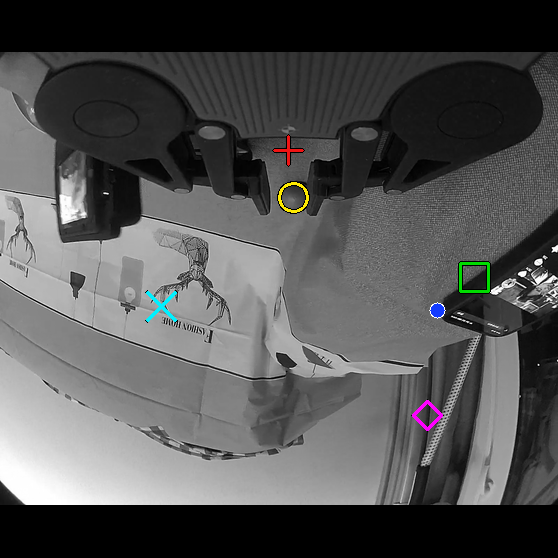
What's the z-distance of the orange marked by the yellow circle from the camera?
Approx. 31 centimeters.
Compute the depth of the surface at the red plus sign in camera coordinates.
Approx. 27 centimeters.
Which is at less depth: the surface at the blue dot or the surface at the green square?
The surface at the green square.
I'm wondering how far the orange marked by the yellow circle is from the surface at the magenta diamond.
Approx. 65 centimeters.
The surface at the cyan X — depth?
Approx. 54 centimeters.
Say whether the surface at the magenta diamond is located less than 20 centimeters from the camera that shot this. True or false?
False.
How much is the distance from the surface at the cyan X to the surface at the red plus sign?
Approx. 44 centimeters.
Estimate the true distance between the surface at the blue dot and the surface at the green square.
Approx. 5 centimeters.
